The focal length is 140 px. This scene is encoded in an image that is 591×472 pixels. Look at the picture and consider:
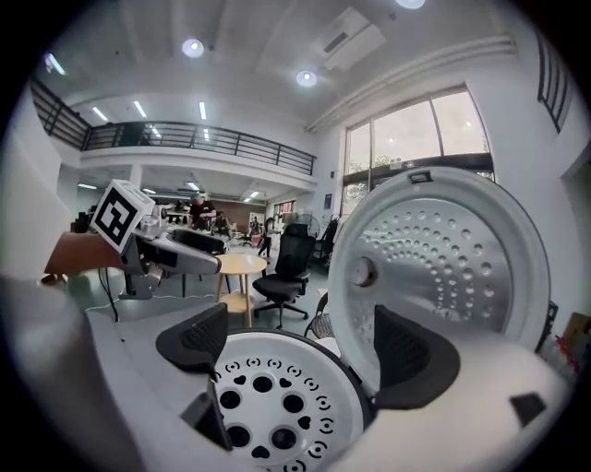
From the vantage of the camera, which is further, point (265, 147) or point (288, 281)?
point (265, 147)

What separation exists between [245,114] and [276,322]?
20.967 ft

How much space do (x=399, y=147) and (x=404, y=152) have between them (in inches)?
10.26

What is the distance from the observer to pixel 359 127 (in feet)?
13.171

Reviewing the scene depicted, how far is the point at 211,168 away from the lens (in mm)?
3729

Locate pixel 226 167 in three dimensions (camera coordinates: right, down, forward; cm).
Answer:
(-218.2, -223.7, 391.1)

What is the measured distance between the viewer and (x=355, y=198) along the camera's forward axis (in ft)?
14.248

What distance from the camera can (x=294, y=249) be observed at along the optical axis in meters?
2.107

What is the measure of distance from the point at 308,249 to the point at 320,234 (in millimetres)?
3302

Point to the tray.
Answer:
(268, 406)

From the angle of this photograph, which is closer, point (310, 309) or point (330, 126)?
point (310, 309)

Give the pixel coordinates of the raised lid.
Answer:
(442, 267)

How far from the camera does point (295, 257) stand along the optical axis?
6.795ft

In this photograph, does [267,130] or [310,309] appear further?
[267,130]

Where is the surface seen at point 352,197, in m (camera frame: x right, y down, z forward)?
(1.906, -1.367, 4.483)

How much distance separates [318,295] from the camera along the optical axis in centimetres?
281.7

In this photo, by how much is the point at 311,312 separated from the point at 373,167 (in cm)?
422.8

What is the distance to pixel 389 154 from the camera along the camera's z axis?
10.443ft

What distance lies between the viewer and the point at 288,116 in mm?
4765
